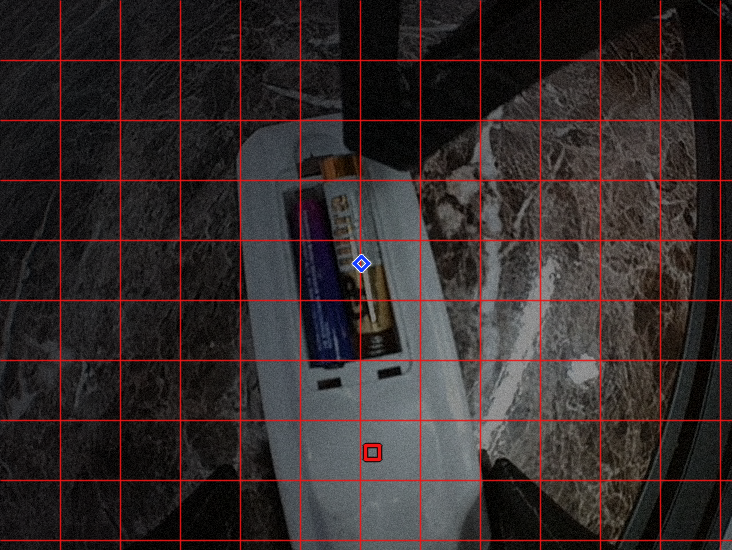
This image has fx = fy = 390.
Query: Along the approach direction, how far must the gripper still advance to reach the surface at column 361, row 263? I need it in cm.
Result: 2.2
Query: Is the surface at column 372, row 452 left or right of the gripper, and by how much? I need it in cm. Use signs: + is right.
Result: 0.1
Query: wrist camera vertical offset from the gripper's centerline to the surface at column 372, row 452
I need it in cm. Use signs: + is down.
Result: -2.0
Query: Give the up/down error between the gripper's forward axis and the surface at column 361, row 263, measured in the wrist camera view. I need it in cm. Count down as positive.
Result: -5.2
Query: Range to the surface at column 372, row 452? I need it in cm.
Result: 7.9
